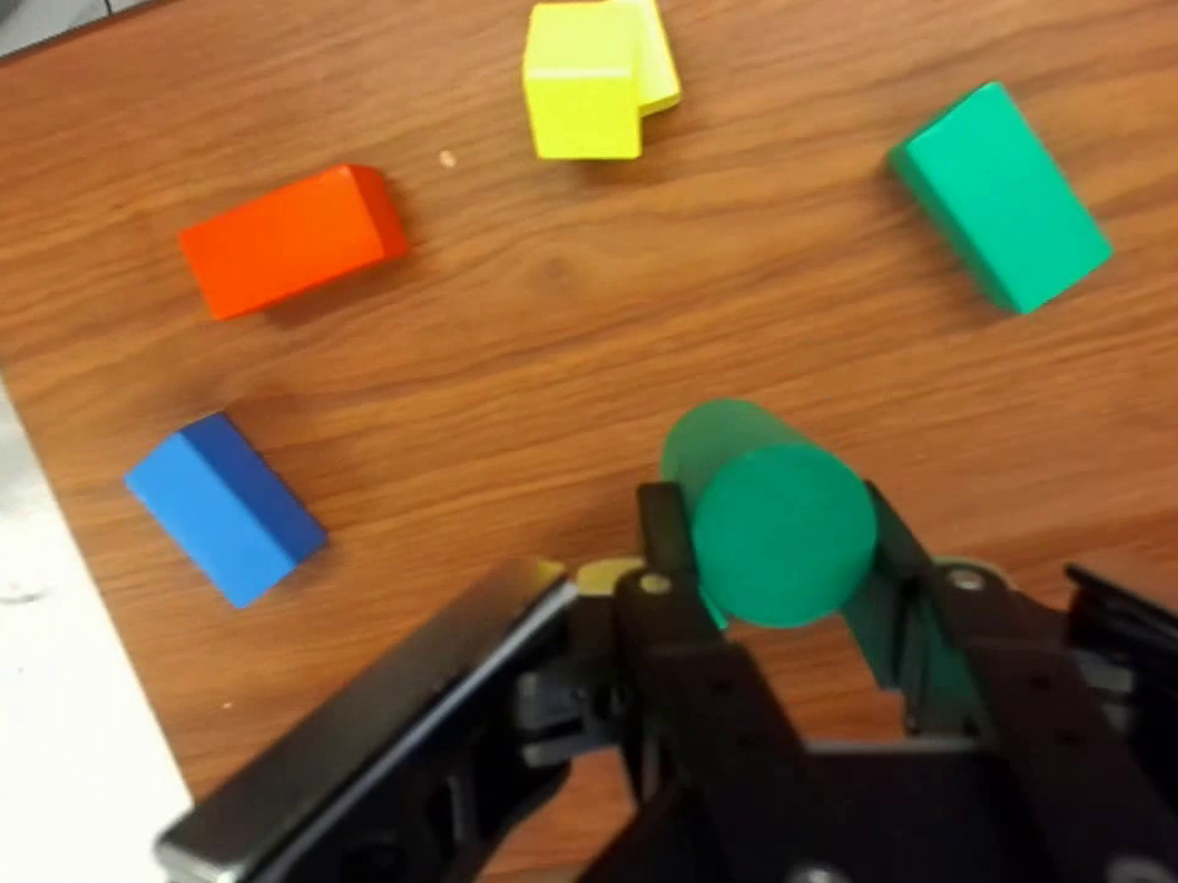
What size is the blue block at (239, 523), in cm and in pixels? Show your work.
Actual span ≈ 5.8 cm
Endpoints: (165, 438), (285, 577)
Span in the image = sqrt((285 - 165)^2 + (577 - 438)^2) = 184 px
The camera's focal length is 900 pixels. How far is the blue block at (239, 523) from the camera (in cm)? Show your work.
Depth = focal length * actual span / span in the image = 900 * 5.8 / 184 = 28.4 cm
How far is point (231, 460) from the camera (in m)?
0.302
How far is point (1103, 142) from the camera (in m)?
0.269
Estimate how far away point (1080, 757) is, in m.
0.086
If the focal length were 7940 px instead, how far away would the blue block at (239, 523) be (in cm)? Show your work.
Depth = focal length * actual span / span in the image = 7940 * 5.8 / 184 = 250.3 cm
